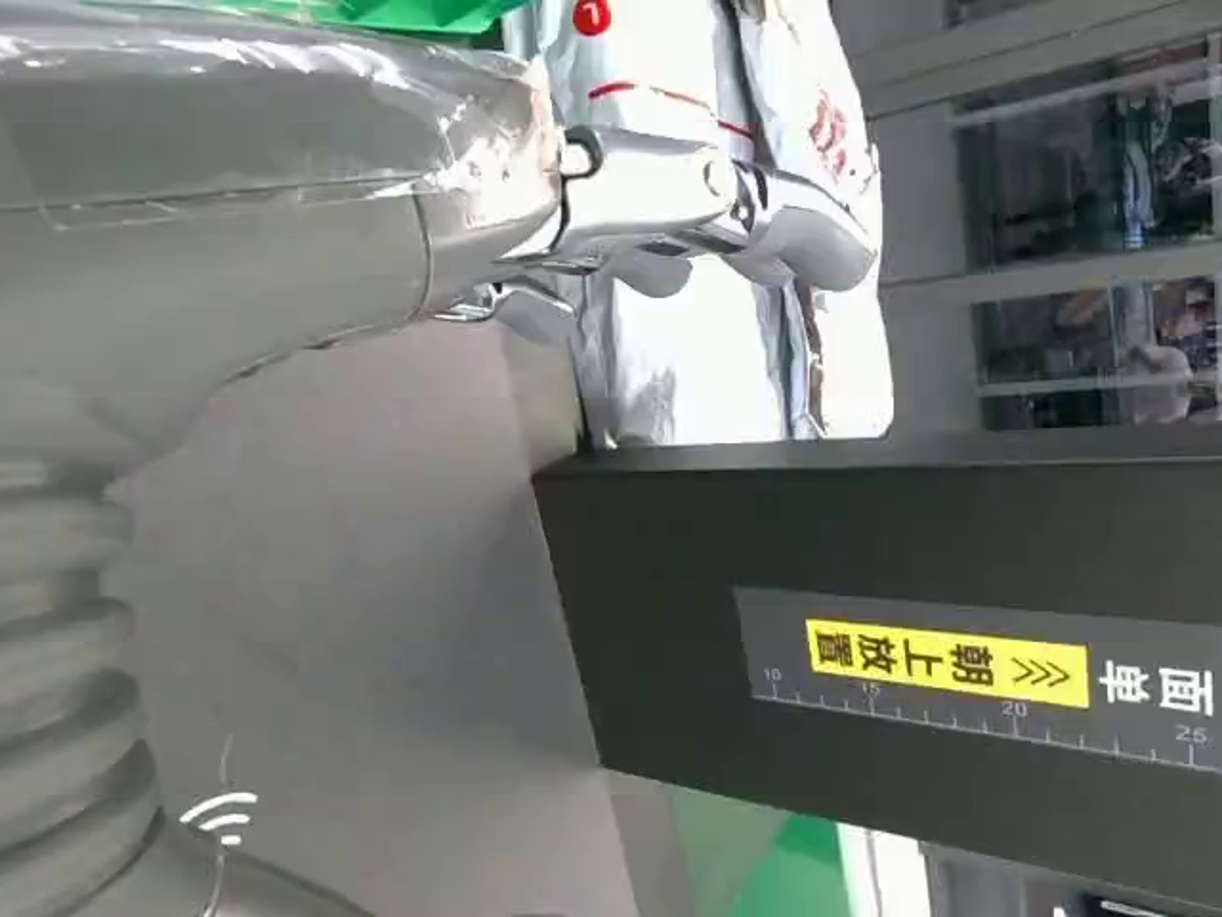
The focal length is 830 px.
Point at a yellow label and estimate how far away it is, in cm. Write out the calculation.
Location: (1022, 669)
Edge pixels: (807, 650), (1087, 677)
Size in the image = √((1087 - 807)² + (677 - 650)²) = 281 px
True size ≈ 8.6 cm
Depth = focal length × true size / size in the image = 830 × 8.6 / 281 = 25.4 cm
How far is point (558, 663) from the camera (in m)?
0.349
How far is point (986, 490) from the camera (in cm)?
23.8
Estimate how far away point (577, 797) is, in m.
0.357
